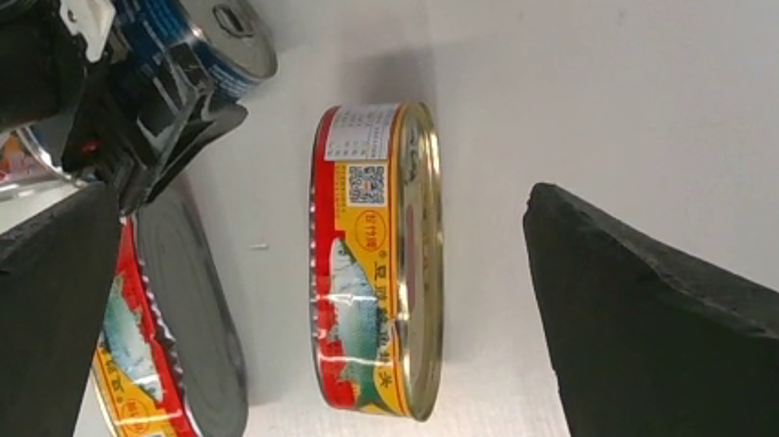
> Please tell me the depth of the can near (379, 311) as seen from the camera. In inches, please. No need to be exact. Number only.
12
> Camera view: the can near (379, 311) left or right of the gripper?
right
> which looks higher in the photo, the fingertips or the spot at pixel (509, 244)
the fingertips
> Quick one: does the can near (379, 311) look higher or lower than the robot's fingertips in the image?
lower
